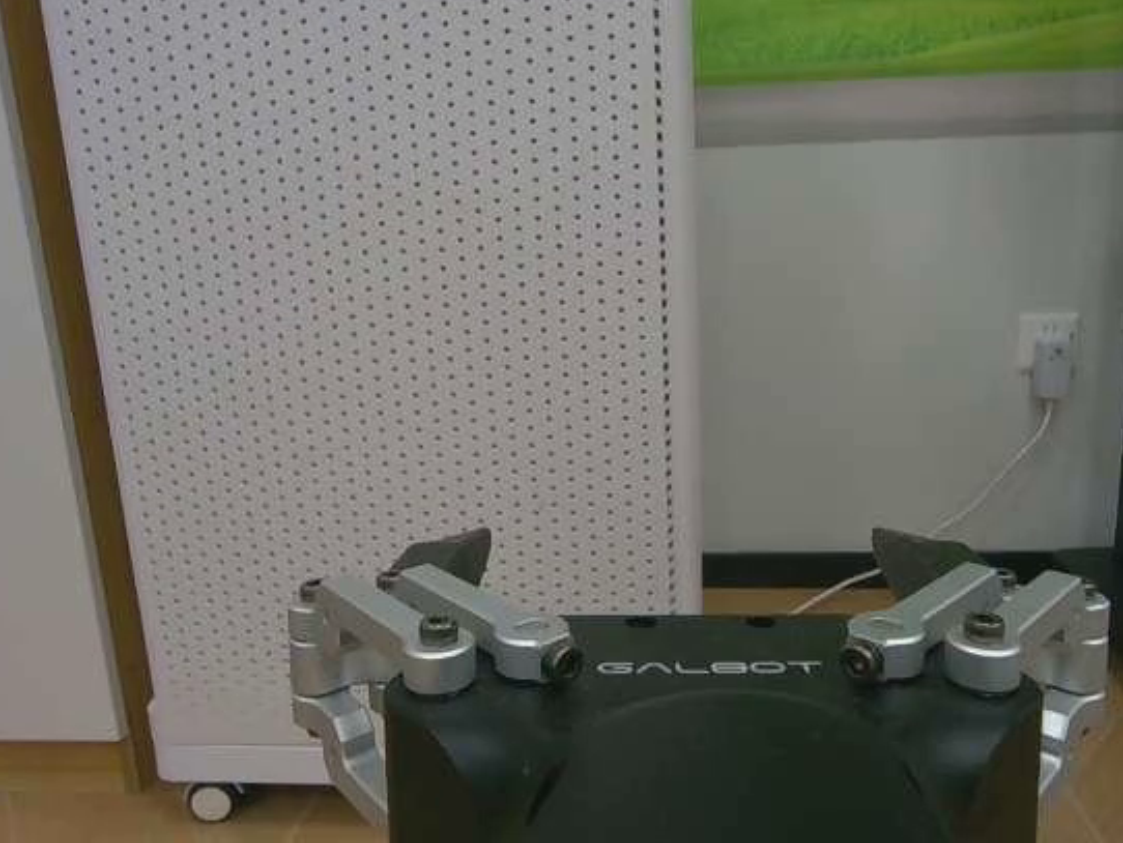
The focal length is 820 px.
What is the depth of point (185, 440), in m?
0.755
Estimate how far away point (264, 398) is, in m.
0.741
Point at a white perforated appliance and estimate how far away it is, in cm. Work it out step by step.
Location: (373, 88)
Edges: (94, 316), (691, 300)
Size in the image = √((691 - 94)² + (316 - 300)²) = 597 px
Real size ≈ 54.1 cm
Distance from the camera = focal length · real size / size in the image = 820 · 54.1 / 597 = 74.3 cm
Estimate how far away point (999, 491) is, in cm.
124.6
